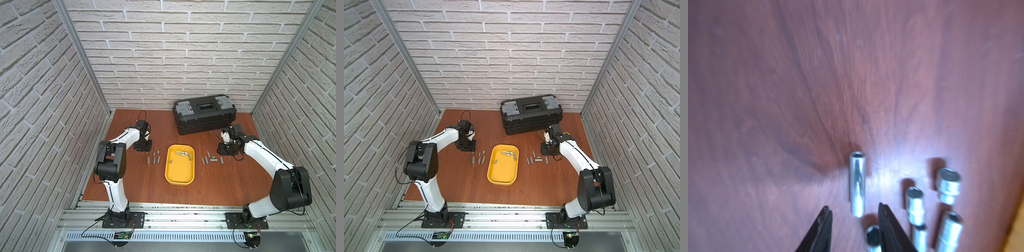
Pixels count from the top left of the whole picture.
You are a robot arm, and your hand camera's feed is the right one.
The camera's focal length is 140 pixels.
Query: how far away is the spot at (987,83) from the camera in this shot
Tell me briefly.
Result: The camera sees the spot at (987,83) at a depth of 10.4 cm.
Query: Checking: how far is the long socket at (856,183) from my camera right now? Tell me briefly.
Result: Relative to the camera, the long socket at (856,183) sits at a depth of 10.5 cm.
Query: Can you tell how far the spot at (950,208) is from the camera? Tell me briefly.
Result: The range from the camera to the spot at (950,208) is 13.1 cm.
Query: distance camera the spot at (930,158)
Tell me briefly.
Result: In camera coordinates, the spot at (930,158) has a depth of 11.5 cm.
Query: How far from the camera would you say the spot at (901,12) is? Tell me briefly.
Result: From where the picture was taken, the spot at (901,12) is about 8.8 cm away.
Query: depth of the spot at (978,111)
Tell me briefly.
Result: The spot at (978,111) appears at a camera distance of 10.9 cm.
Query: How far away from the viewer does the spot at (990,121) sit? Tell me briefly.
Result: The distance from the camera to the spot at (990,121) is 11.1 cm.
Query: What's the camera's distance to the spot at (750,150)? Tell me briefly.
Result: From where the picture was taken, the spot at (750,150) is about 10.2 cm away.
